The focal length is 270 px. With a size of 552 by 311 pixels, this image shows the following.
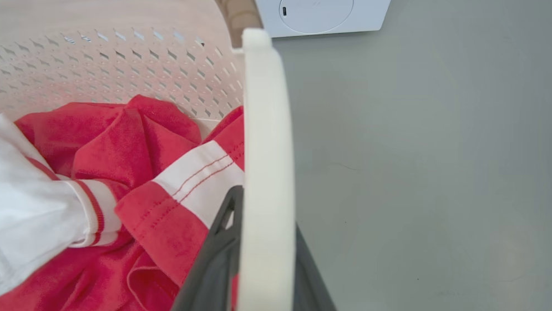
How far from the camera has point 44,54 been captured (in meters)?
0.17

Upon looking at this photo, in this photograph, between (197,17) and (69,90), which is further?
(69,90)

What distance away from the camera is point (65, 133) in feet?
0.59

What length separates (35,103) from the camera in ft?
0.65

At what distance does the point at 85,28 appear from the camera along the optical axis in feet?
0.50

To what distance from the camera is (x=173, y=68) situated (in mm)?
175

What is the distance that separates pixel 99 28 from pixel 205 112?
86 mm

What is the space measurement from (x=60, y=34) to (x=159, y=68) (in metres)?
0.07

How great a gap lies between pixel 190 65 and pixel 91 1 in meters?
0.06

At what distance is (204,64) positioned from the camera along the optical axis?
165 millimetres

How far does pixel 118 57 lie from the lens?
172 millimetres

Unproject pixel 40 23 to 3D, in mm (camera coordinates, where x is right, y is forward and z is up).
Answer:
(-146, 146, 82)

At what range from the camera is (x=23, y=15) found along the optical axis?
5.49 inches

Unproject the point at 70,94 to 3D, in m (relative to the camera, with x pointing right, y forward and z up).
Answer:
(-0.164, 0.196, 0.049)

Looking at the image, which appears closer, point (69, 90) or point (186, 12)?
point (186, 12)

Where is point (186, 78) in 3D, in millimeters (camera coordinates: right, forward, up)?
(-62, 181, 53)

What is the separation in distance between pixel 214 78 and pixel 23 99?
6.62 inches

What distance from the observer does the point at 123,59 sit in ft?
0.57

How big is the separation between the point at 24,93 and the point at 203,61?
6.32 inches

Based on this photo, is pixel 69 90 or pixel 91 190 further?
pixel 69 90
